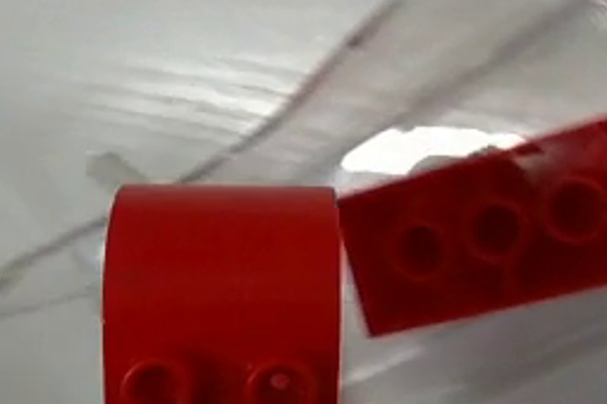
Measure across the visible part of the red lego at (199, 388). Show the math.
True span: about 3.1 cm
Opposite edges: (103, 388), (338, 388)
Span in the image = 338 - 103 = 235 px
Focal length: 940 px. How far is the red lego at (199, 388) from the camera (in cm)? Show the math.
Depth = focal length * true span / span in the image = 940 * 3.1 / 235 = 12.4 cm
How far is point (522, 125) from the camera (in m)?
0.205
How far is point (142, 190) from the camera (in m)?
0.138
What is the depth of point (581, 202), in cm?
17.9
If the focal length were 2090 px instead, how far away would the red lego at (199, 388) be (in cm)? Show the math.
Depth = focal length * true span / span in the image = 2090 * 3.1 / 235 = 27.6 cm
